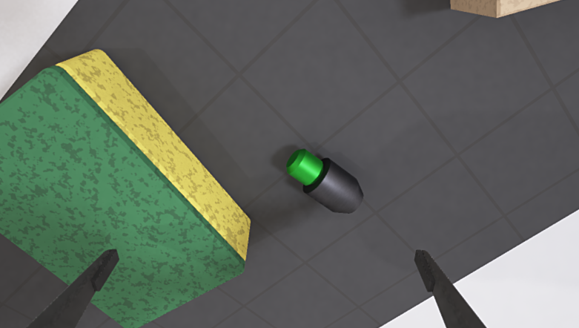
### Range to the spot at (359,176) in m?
about 0.18 metres

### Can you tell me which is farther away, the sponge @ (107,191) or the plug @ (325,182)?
the plug

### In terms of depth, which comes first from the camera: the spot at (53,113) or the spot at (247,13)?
the spot at (53,113)

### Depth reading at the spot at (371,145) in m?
about 0.17 metres

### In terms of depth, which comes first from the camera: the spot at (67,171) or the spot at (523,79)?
the spot at (67,171)

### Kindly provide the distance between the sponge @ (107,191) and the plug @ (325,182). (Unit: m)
about 0.09 metres

